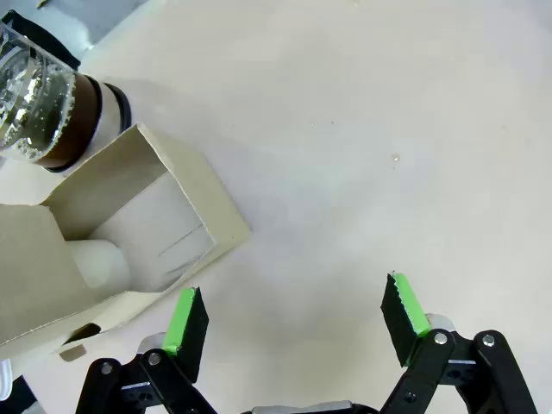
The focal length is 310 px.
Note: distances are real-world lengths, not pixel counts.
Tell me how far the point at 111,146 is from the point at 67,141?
0.07m

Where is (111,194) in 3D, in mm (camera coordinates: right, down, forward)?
(-133, -14, 229)

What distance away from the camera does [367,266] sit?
0.23m

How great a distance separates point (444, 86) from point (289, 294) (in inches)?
8.60

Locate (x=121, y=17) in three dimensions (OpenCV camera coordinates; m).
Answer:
(-0.177, -0.222, 0.279)

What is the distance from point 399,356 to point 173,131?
0.791ft

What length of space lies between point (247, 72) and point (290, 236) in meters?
0.14

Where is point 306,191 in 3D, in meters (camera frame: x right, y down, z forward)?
(0.024, -0.016, 0.240)

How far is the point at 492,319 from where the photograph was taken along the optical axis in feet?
0.69

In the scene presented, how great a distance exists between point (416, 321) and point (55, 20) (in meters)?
0.52

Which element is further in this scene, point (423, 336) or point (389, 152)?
point (389, 152)

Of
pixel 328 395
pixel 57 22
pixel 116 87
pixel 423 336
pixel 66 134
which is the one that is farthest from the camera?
pixel 57 22

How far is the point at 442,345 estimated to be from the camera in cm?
8.5

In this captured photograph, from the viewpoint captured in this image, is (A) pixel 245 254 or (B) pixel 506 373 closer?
(B) pixel 506 373

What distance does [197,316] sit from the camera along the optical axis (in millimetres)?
125

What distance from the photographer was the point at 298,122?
0.799 ft

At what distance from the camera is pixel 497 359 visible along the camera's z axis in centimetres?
7.4

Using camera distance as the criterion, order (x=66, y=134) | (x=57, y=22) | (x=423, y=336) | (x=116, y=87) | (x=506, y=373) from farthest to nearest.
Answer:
(x=57, y=22)
(x=116, y=87)
(x=66, y=134)
(x=423, y=336)
(x=506, y=373)

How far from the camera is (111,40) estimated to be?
278mm

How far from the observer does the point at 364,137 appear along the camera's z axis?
0.773 feet

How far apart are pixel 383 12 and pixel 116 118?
0.873 ft

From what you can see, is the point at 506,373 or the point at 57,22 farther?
the point at 57,22

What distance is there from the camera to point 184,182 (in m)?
0.16
